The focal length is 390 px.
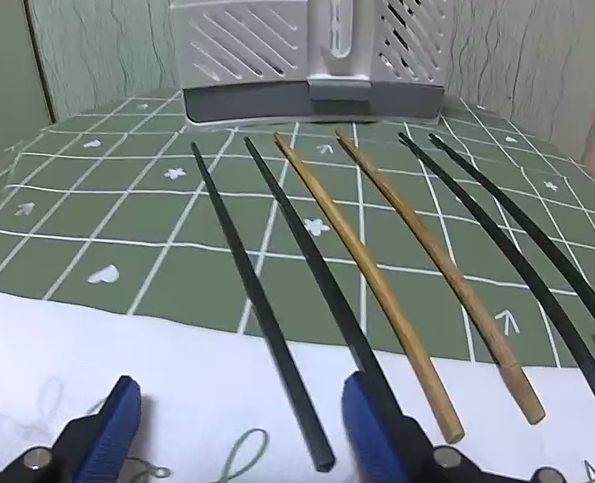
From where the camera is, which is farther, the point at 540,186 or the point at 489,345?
the point at 540,186

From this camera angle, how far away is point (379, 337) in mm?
148

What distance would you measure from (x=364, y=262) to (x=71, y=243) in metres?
0.157

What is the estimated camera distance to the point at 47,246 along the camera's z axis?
0.606 feet

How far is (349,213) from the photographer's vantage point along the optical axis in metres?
0.214

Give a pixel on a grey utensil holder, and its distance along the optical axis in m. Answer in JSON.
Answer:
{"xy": [302, 24], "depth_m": 0.268}

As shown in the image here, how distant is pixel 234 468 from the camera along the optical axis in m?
0.103

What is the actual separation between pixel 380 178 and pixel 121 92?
0.763 meters

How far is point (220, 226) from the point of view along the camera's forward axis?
201 mm

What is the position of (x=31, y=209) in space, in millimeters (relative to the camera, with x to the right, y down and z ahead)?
(-177, -27, 214)

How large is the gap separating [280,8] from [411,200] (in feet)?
0.574

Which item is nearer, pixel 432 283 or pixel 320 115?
pixel 432 283

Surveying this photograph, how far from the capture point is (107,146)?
290 mm

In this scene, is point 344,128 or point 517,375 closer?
point 517,375

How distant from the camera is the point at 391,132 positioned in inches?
12.50

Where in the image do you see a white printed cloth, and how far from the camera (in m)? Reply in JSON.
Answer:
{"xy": [176, 374], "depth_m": 0.129}

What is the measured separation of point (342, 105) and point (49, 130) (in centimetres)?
28.4

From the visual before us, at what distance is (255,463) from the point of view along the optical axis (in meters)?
0.105

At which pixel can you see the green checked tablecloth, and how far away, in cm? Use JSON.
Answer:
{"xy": [88, 211], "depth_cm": 21.2}

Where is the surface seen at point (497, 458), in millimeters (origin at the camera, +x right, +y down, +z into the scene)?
(74, 72, 106)
